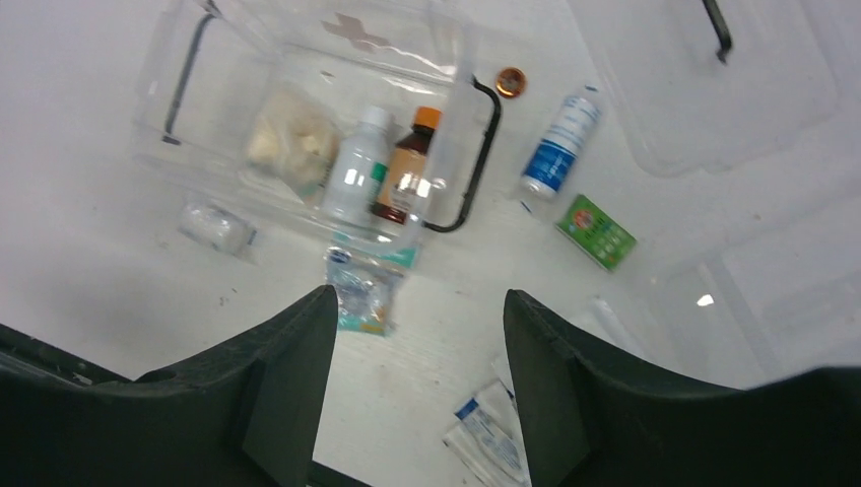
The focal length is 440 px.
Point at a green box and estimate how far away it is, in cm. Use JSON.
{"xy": [605, 240], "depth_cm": 35.8}
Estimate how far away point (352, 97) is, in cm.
41.1
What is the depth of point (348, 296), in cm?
38.7
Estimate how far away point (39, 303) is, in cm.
45.1
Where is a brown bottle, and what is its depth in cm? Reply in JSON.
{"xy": [396, 198], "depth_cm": 35.5}
